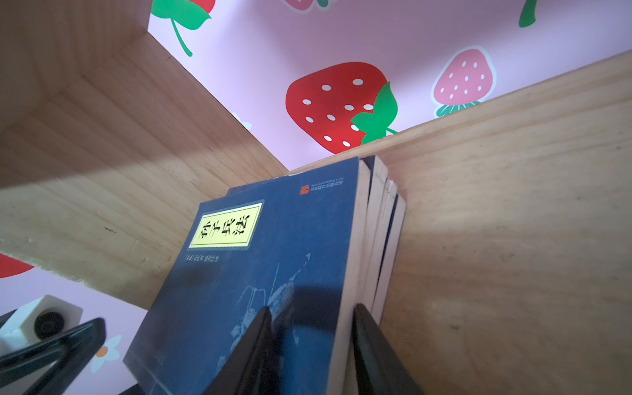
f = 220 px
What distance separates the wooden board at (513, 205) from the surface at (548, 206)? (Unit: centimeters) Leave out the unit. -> 1.1
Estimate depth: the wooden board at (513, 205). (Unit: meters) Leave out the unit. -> 0.102
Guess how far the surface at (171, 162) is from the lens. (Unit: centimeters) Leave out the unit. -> 22.5
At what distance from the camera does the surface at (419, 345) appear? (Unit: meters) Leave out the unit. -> 0.095
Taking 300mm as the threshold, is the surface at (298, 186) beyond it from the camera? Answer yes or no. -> no
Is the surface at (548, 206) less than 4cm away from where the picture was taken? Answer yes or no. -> no
